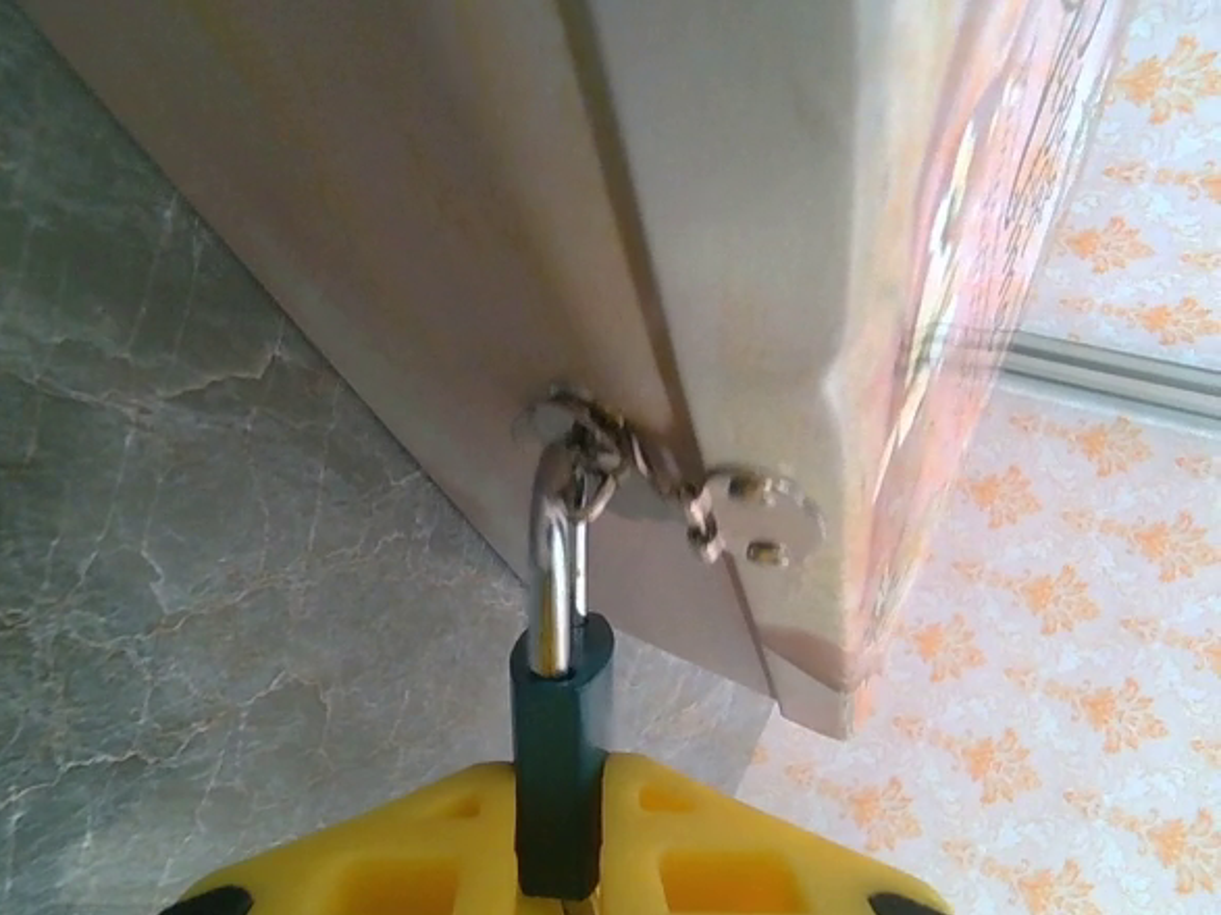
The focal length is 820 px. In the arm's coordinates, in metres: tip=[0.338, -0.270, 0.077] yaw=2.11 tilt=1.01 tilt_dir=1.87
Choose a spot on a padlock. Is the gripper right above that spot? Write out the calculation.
Padlock: at (562, 656)
Where the gripper would land: (190, 595)
Offset right in the picture ≈ 0.003 m
Offset up in the picture ≈ 0.021 m, ignoring height (the point only appears below the landing spot because of the viewpoint)
Picture right, in the arm's axes = (cos(yaw), sin(yaw)) = (cos(2.11), sin(2.11)) = (-0.513, 0.858)
Picture up, in the arm's axes = (-sin(yaw), cos(yaw)) = (-0.858, -0.513)
Move = offset right × picture right + offset up × picture up = 0.003 × (-0.513, 0.858) + 0.021 × (-0.858, -0.513) = (-0.020, -0.008) m
Goal = tip + move = (0.338, -0.270) + (-0.020, -0.008) = (0.318, -0.278) m
Length of the move = √((-0.020)² + (-0.008)²) = 0.022 m
Lined up (within 0.02 m)? 0.022 ≥ 0.02, so no
